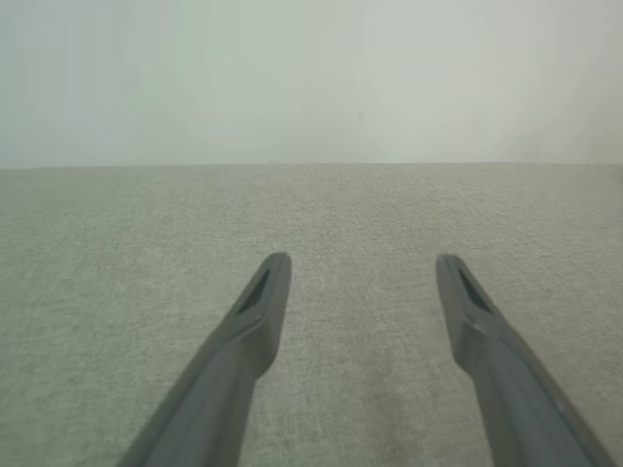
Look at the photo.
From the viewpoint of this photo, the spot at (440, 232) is 9.0 inches away.
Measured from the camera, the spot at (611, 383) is 5.4 inches away.
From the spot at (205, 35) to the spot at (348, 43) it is 6.7 inches.
